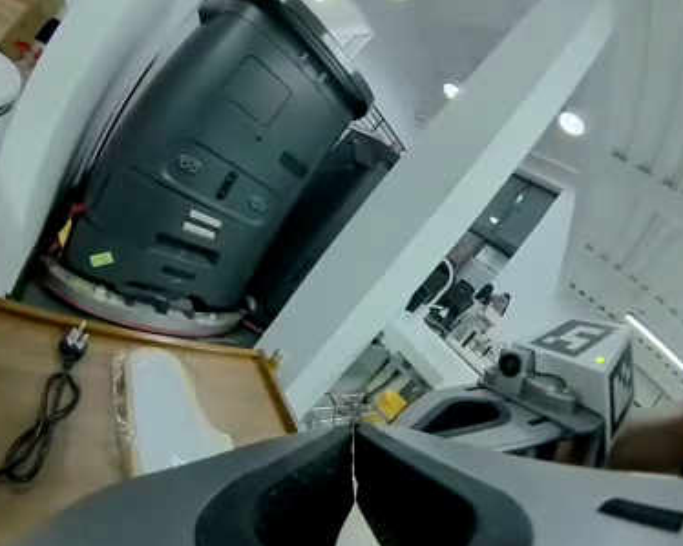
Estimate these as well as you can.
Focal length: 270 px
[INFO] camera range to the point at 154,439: 21.3 cm.
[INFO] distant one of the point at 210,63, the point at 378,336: The point at 378,336.
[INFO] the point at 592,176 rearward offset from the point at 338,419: 69.1 cm.
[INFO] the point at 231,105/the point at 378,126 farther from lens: The point at 378,126.
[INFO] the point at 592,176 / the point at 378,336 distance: 254.9 cm.
